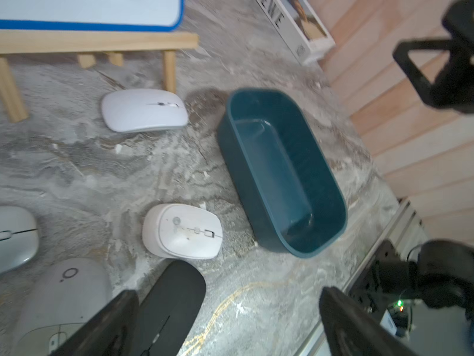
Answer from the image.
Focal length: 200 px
Q1. How long is the oval white mouse @ (182, 231) in actual size? [centimeters]
A1. 10cm

Q2. What distance is the oval white mouse @ (182, 231) from the camera at? [centimeters]
A2. 22cm

